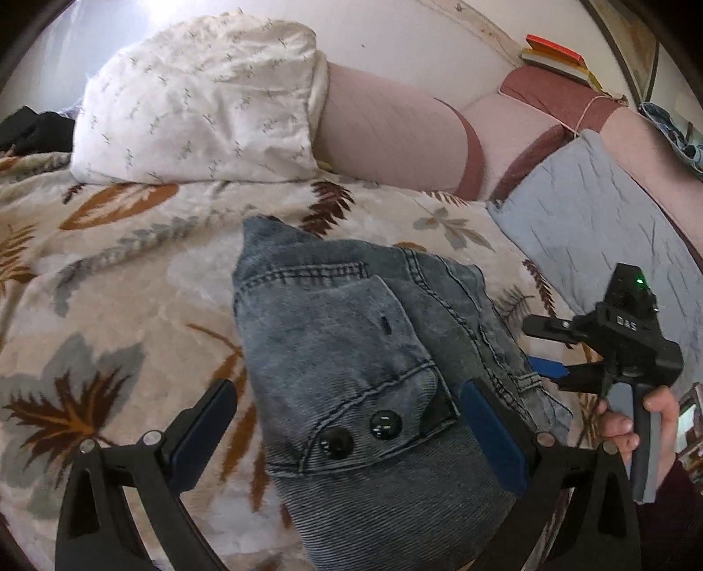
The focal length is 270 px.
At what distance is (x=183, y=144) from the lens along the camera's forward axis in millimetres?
246

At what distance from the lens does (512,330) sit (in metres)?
0.274

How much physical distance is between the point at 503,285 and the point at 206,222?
376 millimetres

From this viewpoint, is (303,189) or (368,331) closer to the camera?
(368,331)

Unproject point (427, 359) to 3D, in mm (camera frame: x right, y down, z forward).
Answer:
(38, 37, 127)

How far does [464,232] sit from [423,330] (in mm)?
340

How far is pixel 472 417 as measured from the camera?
8.8 centimetres

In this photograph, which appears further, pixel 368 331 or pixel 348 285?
pixel 348 285

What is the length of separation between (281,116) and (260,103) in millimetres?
34

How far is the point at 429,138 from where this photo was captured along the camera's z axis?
0.470 m

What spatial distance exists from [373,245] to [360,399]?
111 mm

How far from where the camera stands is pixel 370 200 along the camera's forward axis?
0.386 meters

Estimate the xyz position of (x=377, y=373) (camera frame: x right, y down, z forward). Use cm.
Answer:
(1.2, 4.1, 12.0)

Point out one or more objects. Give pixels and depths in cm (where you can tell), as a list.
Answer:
- faded blue-grey corduroy pants (369, 351): 12.7 cm
- leaf-patterned fleece bed blanket (110, 307)

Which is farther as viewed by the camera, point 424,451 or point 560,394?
point 560,394

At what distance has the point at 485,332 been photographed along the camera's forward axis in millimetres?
175

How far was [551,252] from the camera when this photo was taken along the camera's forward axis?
44.0cm

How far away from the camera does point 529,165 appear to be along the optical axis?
517 millimetres
